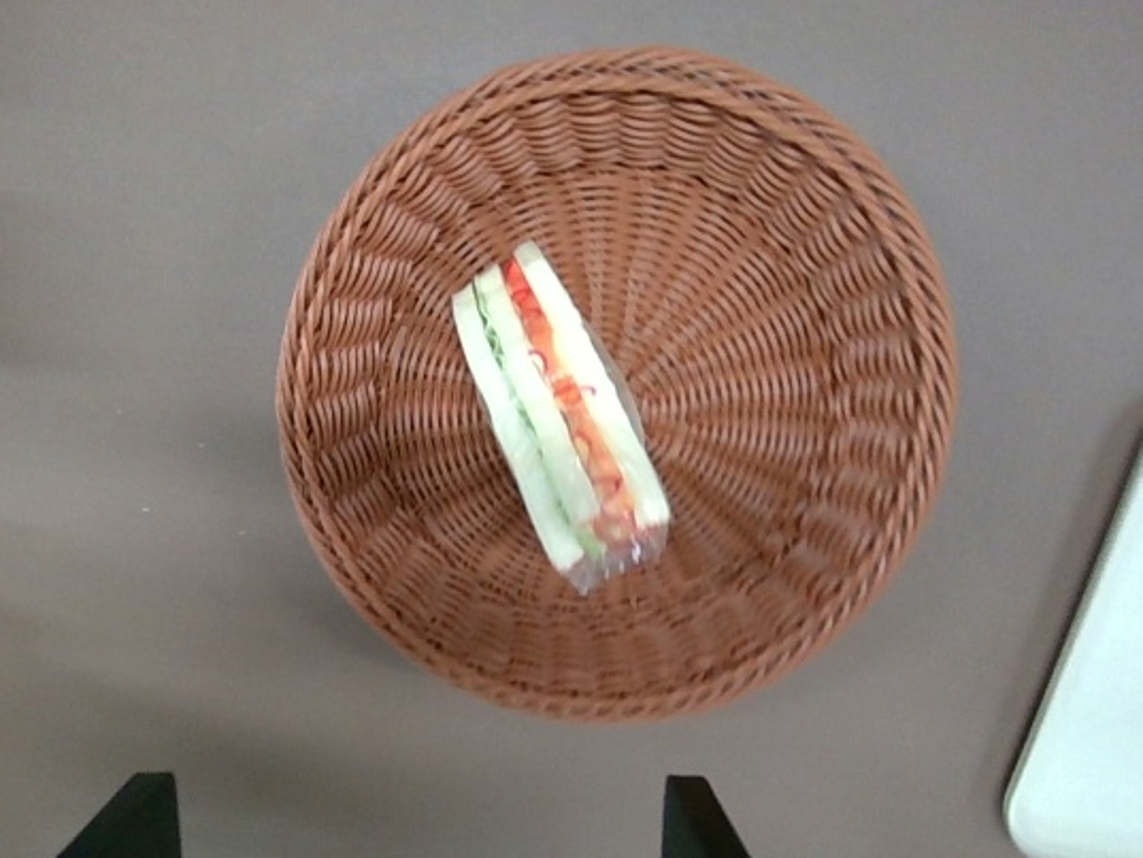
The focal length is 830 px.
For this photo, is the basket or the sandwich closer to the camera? the sandwich
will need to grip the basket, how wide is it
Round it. 29 centimeters
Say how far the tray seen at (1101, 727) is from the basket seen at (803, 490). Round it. 22 centimeters
